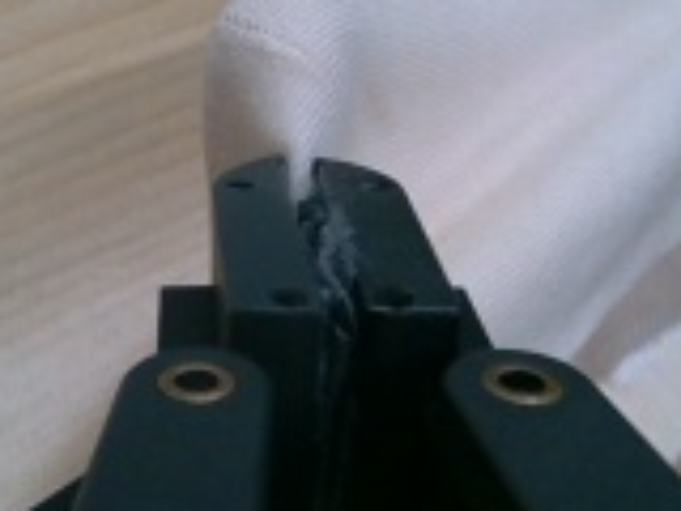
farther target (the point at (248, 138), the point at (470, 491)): the point at (248, 138)
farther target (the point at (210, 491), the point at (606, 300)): the point at (606, 300)
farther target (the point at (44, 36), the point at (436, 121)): the point at (44, 36)
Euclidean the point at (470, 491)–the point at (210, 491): 0.02m
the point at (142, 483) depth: 0.06m
